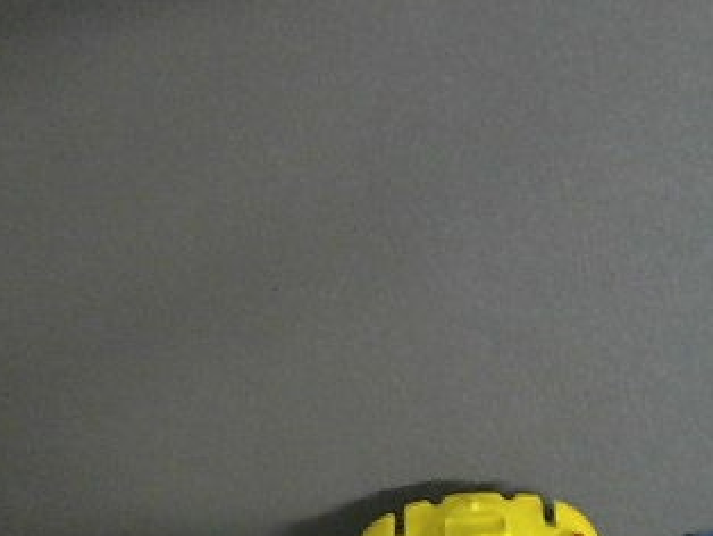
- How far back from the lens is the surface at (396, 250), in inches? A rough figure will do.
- 7 inches.
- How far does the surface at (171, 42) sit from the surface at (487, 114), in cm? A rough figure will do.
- 5 centimetres.
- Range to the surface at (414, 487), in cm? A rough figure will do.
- 18 centimetres.
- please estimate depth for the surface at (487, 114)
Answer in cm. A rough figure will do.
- 18 centimetres.
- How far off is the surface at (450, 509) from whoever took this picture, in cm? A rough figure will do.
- 17 centimetres.
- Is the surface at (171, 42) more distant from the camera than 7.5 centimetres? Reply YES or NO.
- YES.
